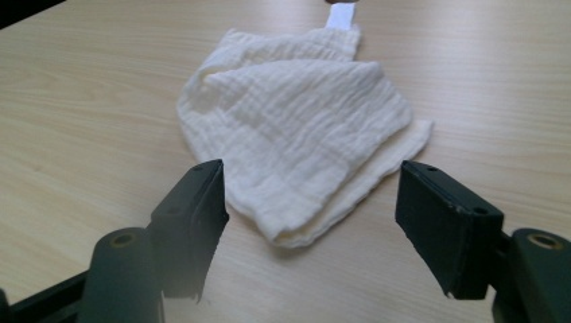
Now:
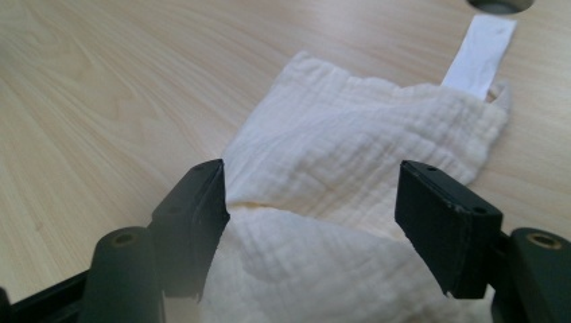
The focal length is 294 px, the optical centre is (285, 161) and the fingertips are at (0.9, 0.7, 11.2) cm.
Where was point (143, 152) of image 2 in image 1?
[124, 108]
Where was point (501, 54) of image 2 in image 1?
[352, 17]
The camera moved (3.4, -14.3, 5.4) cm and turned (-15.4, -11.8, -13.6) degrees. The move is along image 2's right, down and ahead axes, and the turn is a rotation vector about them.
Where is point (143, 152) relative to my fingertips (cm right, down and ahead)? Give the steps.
Match in image 1: (124, 108)
Lens distortion: small
With the camera's turn undone = (124, 108) rotated by (15.4, 11.8, 13.6) degrees = (210, -2)
Disparity in y = -2 − 152 = -154 px
Pixels from centre = -2 − 161 = -163 px
Depth = (focal length × move down − pixels from centre × move ahead) / disparity = (294 × (-14.3) − (-163) × 5.4) / (-154) = (-4204.2 − (-880.2)) / (-154) = -3324 / (-154) = 21.6 cm
Right of the camera = (x − centre x) × depth / focal length = (143 − 285) × 21.6 / 294 = -10.4 cm
Down from the camera = (y − centre y) × depth / focal length = (152 − 161) × 21.6 / 294 = -0.7 cm
Offset = (right, down, depth) − fingertips = (-10.4, -0.7, 21.6) − (0.9, 0.7, 11.2) = (-11.3, -1.4, 10.4) cm
Between the fingers? no
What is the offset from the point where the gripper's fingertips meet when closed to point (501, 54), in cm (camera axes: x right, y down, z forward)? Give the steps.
Match in image 1: (352, 17)
Lens distortion: small
With the camera's turn undone = (352, 17) rotated by (15.4, 11.8, 13.6) degrees = (496, -84)
Disparity in y = -84 − 54 = -138 px
Pixels from centre = -84 − 161 = -245 px
Depth = (focal length × move down − pixels from centre × move ahead) / disparity = (294 × (-14.3) − (-245) × 5.4) / (-138) = (-4204.2 − (-1323)) / (-138) = -2881.2 / (-138) = 20.9 cm
Right of the camera ≈ 15.6 cm
Down from the camera ≈ -7.7 cm
Offset = (right, down, depth) − fingertips = (15.6, -7.7, 20.9) − (0.9, 0.7, 11.2) = (14.7, -8.4, 9.7) cm
Between the fingers? no
